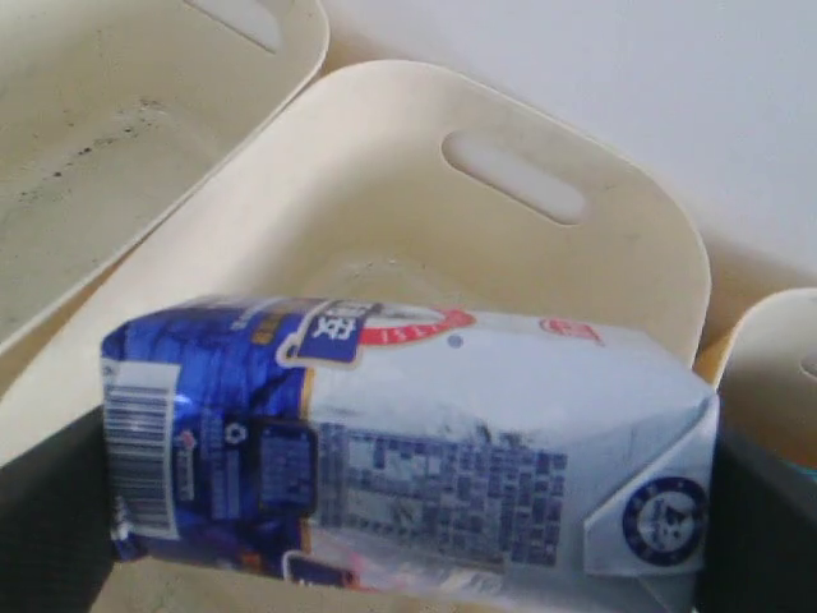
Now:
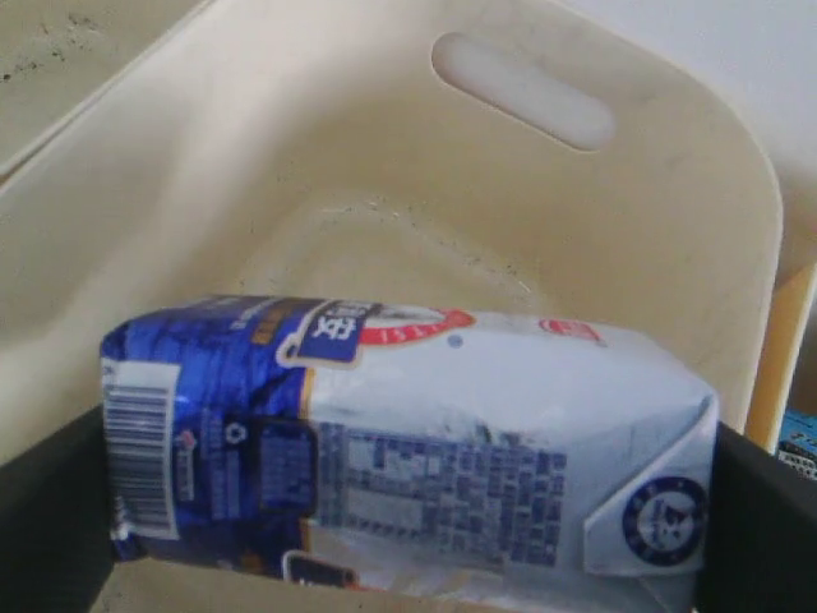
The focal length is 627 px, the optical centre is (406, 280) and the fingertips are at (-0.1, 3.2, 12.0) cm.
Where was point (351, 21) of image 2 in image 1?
[378, 120]
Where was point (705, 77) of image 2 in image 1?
[654, 173]
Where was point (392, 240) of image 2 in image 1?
[407, 292]
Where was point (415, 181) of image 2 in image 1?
[427, 244]
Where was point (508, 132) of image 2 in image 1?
[503, 207]
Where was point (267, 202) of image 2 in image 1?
[302, 260]
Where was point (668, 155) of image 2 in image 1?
[628, 231]
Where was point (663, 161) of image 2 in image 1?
[624, 236]
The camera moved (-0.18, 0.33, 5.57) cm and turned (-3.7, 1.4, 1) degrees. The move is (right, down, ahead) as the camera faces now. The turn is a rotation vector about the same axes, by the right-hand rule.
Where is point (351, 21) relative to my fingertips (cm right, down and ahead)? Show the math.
In image 1: (378, 120)
Lens distortion: small
With the camera's turn undone = (378, 120) rotated by (3.7, -1.4, -1) degrees = (359, 76)
Disparity in y = 76 - 21 = 55 px
Pixels from centre = 76 - 280 = -204 px
Depth = (focal length · move down - pixels from centre · move ahead) / disparity = (627 · 0.33 - (-204) · 5.57) / 55 = (206.91 - (-1136.28)) / 55 = 1343.19 / 55 = 24.4 cm
Right of the camera = (x - centre x) · depth / focal length = (351 - 406) · 24.4 / 627 = -2.1 cm
Down from the camera = (y - centre y) · depth / focal length = (21 - 280) · 24.4 / 627 = -10.1 cm
From the fingertips = (right, down, depth) - fingertips = (-2.1, -10.1, 24.4) - (-0.1, 3.2, 12.0) = (-2.0, -13.3, 12.4) cm
Between the fingers? no
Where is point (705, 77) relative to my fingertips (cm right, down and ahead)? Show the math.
In image 1: (654, 173)
Lens distortion: small
With the camera's turn undone = (654, 173) rotated by (3.7, -1.4, -1) degrees = (637, 128)
Disparity in x = 637 - 705 = -68 px
Pixels from centre = 637 - 406 = 231 px
Depth = (focal length · move right - pixels from centre · move ahead) / disparity = (627 · (-0.18) - 231 · 5.57) / (-68) = (-112.86 - 1286.67) / (-68) = -1399.53 / (-68) = 20.6 cm
Right of the camera = (x - centre x) · depth / focal length = (705 - 406) · 20.6 / 627 = 9.8 cm
Down from the camera = (y - centre y) · depth / focal length = (77 - 280) · 20.6 / 627 = -6.7 cm
From the fingertips = (right, down, depth) - fingertips = (9.8, -6.7, 20.6) - (-0.1, 3.2, 12.0) = (9.9, -9.9, 8.6) cm
Between the fingers? no
